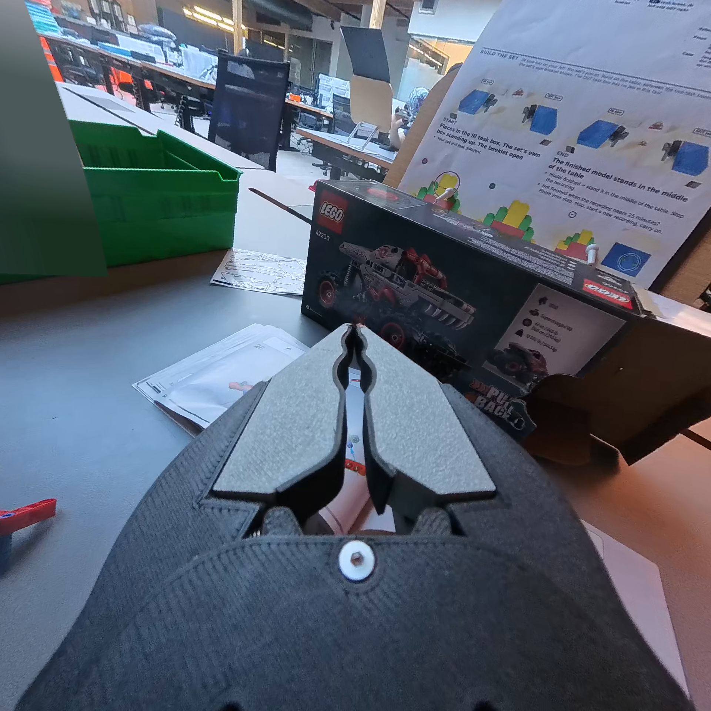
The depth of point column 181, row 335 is 0.28 metres.
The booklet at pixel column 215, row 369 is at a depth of 0.25 metres.
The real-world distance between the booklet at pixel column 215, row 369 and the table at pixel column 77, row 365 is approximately 0.10 metres.
